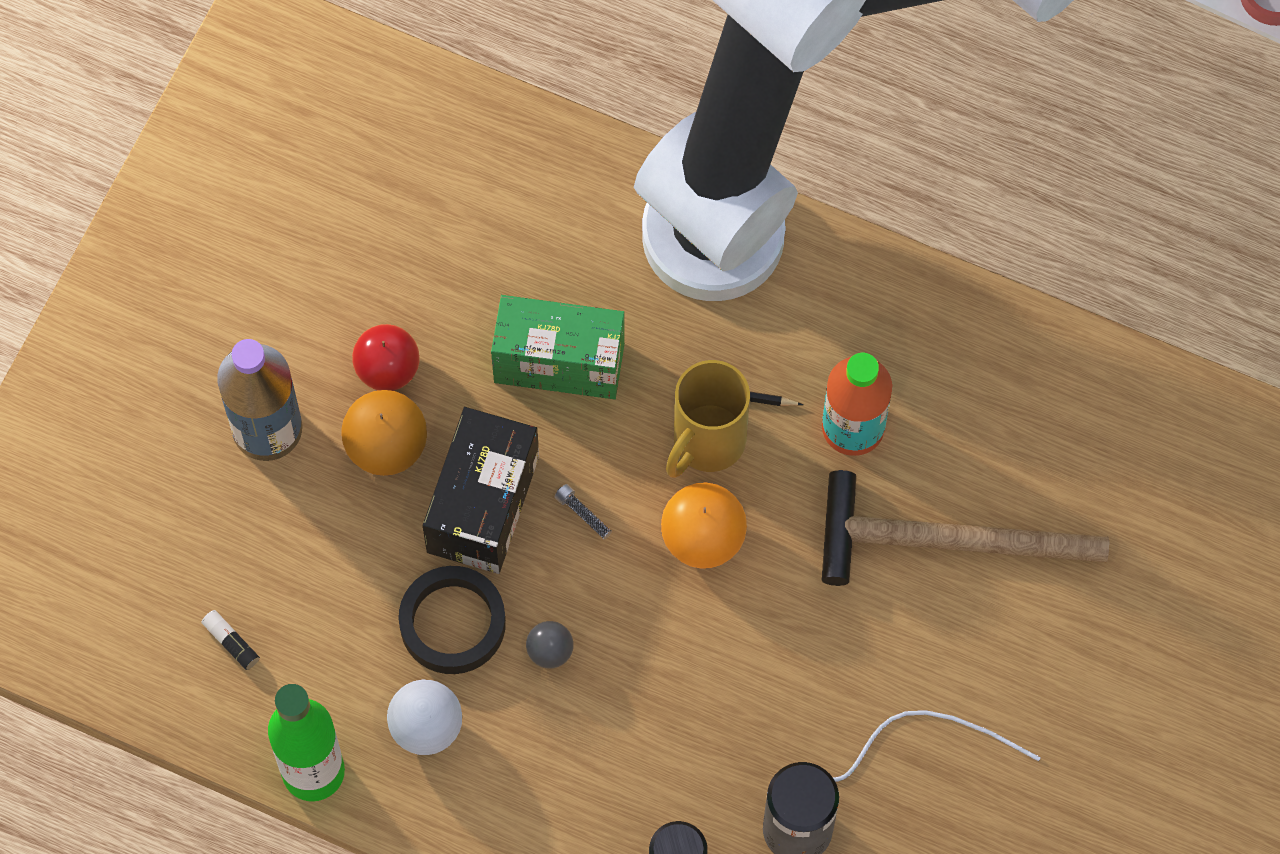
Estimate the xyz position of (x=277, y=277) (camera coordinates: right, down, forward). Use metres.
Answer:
(-0.363, -0.150, 3.558)

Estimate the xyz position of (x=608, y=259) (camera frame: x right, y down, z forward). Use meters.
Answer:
(-0.032, -0.168, 3.566)

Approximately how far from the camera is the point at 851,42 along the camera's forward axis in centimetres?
471.3

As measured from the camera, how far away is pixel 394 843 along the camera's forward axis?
3.346 metres

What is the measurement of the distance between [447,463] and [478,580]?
0.386ft

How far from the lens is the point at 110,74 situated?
184.77 inches

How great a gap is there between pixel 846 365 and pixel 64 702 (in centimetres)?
81.4

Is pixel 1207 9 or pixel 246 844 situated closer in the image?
pixel 246 844

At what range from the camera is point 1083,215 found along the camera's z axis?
15.163ft

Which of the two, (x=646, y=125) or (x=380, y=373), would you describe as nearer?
(x=380, y=373)

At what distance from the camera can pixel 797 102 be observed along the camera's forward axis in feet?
15.355

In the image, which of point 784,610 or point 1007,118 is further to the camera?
point 1007,118

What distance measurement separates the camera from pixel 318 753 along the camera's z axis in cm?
323.3

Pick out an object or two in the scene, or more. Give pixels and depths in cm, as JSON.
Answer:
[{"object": "can", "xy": [800, 809], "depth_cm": 323.3}]

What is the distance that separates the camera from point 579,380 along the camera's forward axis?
347.6 centimetres

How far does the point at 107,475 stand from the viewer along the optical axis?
11.418 feet

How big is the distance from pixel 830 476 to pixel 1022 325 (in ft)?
0.849

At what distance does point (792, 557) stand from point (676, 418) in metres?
0.179
